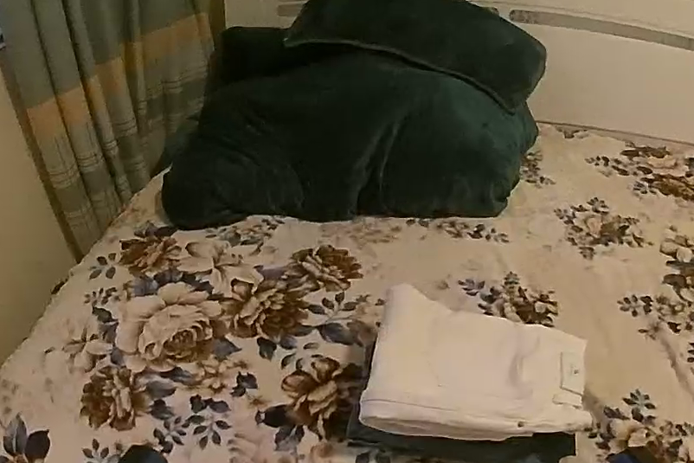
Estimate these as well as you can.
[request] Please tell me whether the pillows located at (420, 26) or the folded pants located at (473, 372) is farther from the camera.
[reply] the pillows
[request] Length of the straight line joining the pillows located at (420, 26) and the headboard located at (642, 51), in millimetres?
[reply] 689 millimetres
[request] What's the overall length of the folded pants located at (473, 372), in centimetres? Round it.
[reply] 29 centimetres
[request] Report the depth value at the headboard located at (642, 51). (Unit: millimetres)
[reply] 1329 millimetres
